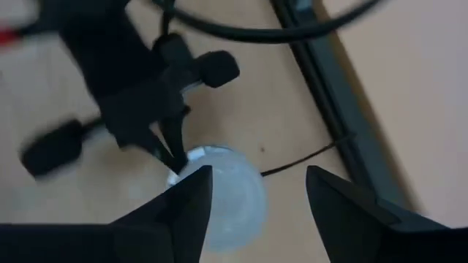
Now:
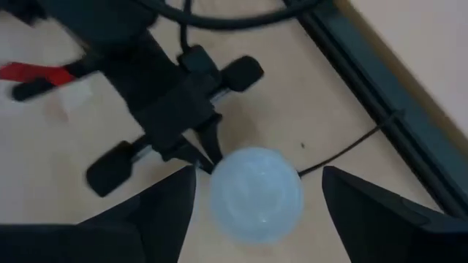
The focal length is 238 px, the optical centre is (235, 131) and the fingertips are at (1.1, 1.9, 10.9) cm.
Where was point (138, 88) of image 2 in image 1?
[102, 66]
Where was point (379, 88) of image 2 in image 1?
[341, 109]
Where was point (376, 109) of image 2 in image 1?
[334, 127]
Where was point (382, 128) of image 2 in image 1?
[337, 146]
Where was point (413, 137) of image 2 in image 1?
[360, 160]
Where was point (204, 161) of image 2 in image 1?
[164, 152]
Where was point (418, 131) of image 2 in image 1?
[365, 154]
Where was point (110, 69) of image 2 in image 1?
[72, 40]
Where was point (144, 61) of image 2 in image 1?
[114, 36]
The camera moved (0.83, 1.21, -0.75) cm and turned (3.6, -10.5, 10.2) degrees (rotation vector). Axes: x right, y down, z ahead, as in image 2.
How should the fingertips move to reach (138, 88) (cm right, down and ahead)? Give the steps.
In image 1: (102, 66)
Lens distortion: small
Corrected for the turn = (102, 66) rotated by (-3.6, 10.5, -10.2) degrees = (148, 105)
Shift in y = 105 − 88 = 17 px
Pixels from centre = 105 − 131 = -26 px
Depth = (focal length × move down − pixels from centre × move ahead) ÷ shift = (238 × 1.21 − (-26) × (-0.75)) ÷ 17 = (287.98 − 19.5) ÷ 17 = 268.48 ÷ 17 = 15.8 cm
Right of the camera = (x − centre x) × depth ÷ focal length = (138 − 235) × 15.8 ÷ 238 = -6.4 cm
Down from the camera = (y − centre y) × depth ÷ focal length = (88 − 131) × 15.8 ÷ 238 = -2.9 cm
From the fingertips = (right, down, depth) − fingertips = (-6.4, -2.9, 15.8) − (1.1, 1.9, 10.9) = (-7.5, -4.8, 4.9) cm
Between the fingers? no
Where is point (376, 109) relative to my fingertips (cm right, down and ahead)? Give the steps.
In image 1: (334, 127)
Lens distortion: small, but there's too little parallax to triangulate reliably
Depth by eye ≈ 26.8 cm
Right of the camera ≈ 16.0 cm
Down from the camera ≈ -2.6 cm
From the fingertips = (right, down, depth) − fingertips = (16.0, -2.6, 26.8) − (1.1, 1.9, 10.9) = (14.9, -4.5, 15.9) cm
Between the fingers? no
